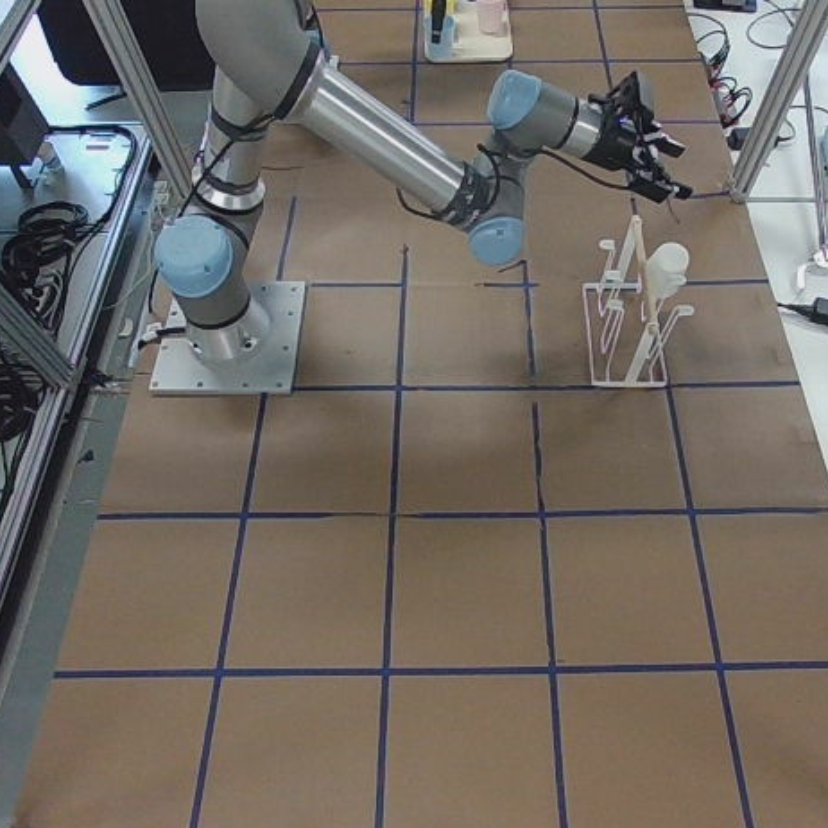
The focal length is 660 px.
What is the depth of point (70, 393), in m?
1.99
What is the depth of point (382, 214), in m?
1.40
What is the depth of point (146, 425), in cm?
114.8
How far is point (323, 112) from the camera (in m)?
0.78
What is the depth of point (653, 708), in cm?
91.9
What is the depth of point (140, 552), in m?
1.03
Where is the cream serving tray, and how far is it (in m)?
(474, 43), 1.687 m
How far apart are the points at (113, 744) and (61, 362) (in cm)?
139.9
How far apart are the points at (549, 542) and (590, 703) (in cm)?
23.8
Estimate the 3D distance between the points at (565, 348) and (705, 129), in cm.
71.6
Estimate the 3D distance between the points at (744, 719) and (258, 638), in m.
0.69
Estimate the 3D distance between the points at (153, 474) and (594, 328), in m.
0.81
